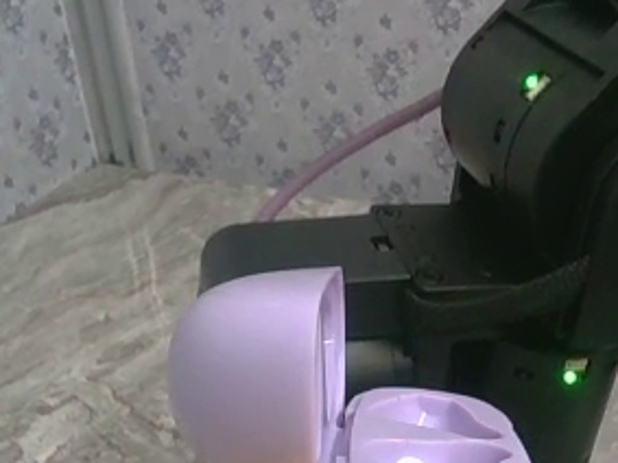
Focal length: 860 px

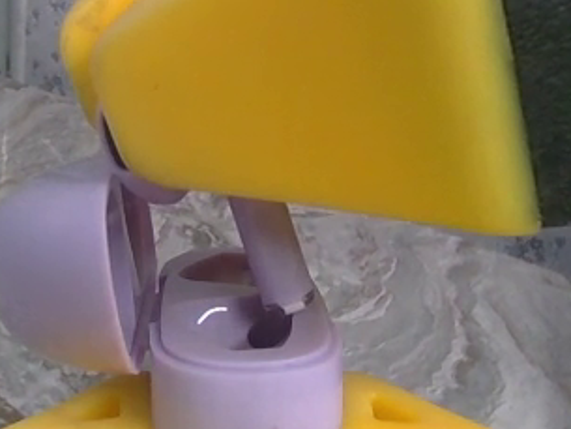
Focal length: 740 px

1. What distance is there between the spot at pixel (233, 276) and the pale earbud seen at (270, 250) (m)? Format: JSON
{"answer_m": 0.011}
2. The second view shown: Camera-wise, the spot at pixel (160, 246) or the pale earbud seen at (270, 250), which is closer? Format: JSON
{"answer": "pale earbud seen at (270, 250)"}
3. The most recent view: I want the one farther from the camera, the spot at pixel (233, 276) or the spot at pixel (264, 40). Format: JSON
{"answer": "spot at pixel (233, 276)"}
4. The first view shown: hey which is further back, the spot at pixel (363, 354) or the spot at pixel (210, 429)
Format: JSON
{"answer": "spot at pixel (363, 354)"}
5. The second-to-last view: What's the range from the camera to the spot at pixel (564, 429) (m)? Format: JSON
{"answer_m": 0.242}
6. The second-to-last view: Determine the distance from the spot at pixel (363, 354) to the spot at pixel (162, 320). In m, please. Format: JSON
{"answer_m": 0.427}
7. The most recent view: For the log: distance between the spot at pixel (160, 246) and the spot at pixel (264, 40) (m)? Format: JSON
{"answer_m": 0.559}
